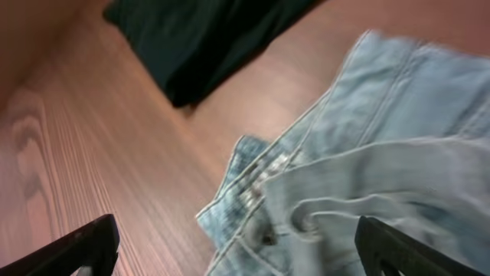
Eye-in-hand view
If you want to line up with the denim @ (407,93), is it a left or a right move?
right
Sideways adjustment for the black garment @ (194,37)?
left by 0.054 metres
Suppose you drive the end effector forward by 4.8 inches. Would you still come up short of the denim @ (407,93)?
no
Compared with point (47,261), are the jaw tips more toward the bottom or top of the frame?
top
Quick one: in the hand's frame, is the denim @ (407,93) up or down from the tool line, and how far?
up by 0.030 metres
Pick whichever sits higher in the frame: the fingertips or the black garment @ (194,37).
the black garment @ (194,37)
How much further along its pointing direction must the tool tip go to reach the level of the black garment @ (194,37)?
0.220 metres
